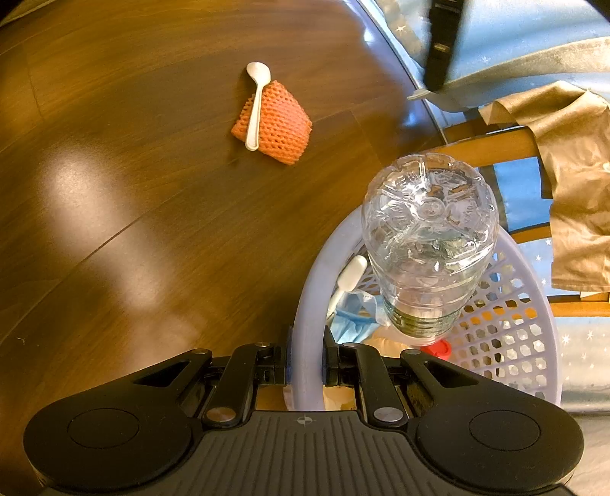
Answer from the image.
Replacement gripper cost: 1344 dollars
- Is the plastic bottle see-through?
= Yes, the bottle is clear and see-through.
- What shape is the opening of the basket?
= Round or oval
- Say how far the spot at pixel x=114, y=190 is from the lilac basket at pixel x=309, y=305. Give it in mm. Digits only.
= 207
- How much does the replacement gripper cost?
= The replacement gripper costs 1344 dollars.
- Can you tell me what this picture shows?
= A black gripper reaches over a pale perforated basket holding a clear plastic bottle and other items, with a white spoon resting on an orange mesh piece on the brown wooden surface nearby.
